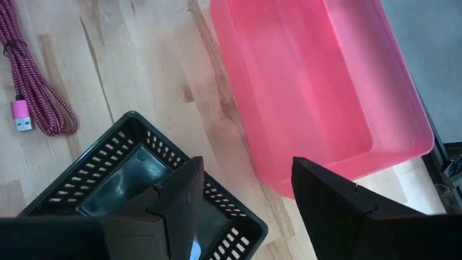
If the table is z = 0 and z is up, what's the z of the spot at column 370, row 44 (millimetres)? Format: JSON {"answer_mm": 41}
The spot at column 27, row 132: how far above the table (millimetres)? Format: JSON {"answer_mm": 0}
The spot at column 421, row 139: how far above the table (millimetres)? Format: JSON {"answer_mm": 61}
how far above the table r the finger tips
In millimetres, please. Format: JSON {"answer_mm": 148}
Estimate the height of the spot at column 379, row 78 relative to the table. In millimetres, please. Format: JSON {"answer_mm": 35}
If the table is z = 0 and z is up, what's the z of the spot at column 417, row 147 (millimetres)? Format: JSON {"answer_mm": 60}
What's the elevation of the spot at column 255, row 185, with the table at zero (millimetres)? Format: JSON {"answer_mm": 0}
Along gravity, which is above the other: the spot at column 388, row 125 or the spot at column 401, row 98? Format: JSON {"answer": "spot at column 401, row 98"}
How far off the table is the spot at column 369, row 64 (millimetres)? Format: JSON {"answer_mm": 28}
